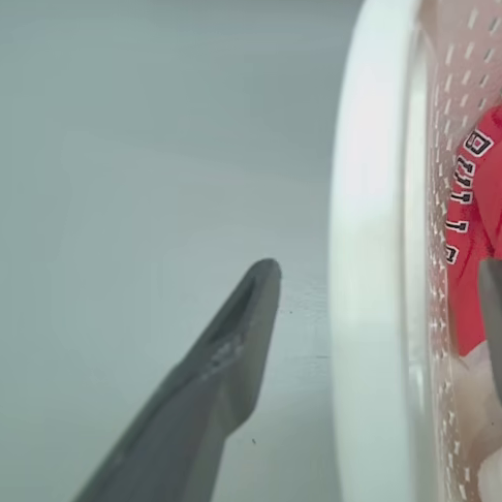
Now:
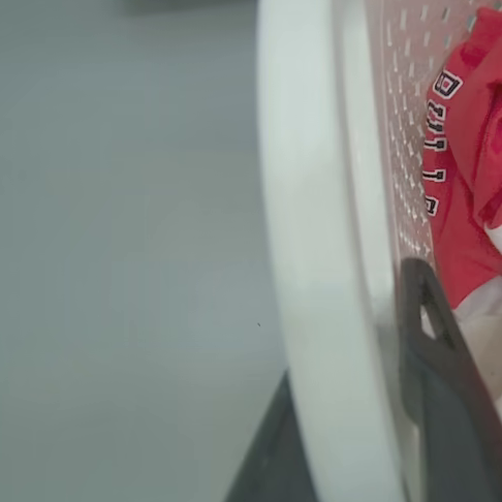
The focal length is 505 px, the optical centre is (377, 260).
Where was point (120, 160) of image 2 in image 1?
[228, 171]
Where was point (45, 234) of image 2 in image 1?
[152, 226]
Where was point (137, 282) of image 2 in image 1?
[225, 281]
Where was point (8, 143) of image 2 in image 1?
[135, 141]
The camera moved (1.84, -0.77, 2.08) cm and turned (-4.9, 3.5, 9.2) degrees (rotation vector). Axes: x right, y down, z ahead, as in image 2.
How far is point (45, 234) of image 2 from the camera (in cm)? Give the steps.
Same point in image 1: (152, 226)
Lens distortion: too large to triangulate
Depth ~ 23.0 cm
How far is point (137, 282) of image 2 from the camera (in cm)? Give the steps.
Same point in image 1: (225, 281)
Lens distortion: small
Without the rotation = (225, 281) rotated by (4.9, -3.5, -9.2) degrees = (193, 265)
Parallax in x = 193 - 137 = 56 px
Pixels from centre = 193 - 377 = -184 px
Depth = (focal length * move right - pixels from centre * move ahead) / parallax = (505 * 1.84 - (-184) * 2.08) / 56 = (929.2 - (-382.72)) / 56 = 1311.92 / 56 = 23.4 cm
